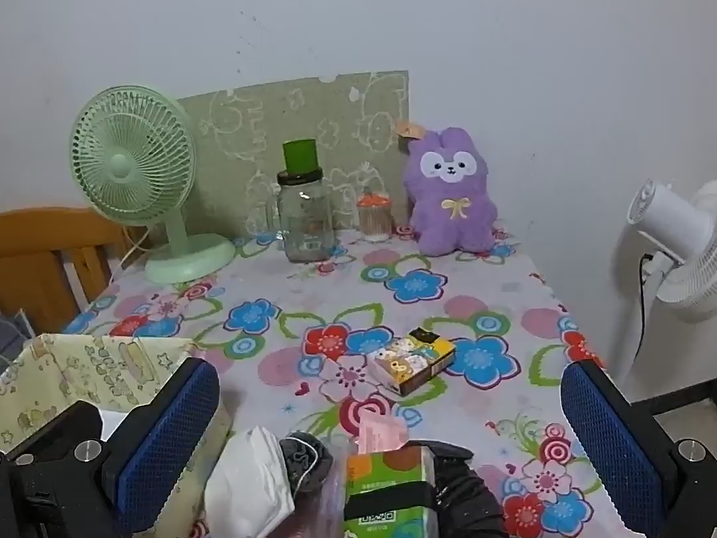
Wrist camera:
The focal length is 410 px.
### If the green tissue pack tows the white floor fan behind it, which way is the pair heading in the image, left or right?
Left.

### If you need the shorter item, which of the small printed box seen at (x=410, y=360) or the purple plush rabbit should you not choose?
The purple plush rabbit.

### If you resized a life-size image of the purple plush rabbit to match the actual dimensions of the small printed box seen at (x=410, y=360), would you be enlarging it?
No.

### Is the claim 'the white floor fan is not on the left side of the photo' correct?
Yes.

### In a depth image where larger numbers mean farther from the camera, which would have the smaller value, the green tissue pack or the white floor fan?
The green tissue pack.

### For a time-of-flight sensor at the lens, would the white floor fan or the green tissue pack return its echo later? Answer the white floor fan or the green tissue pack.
The white floor fan.

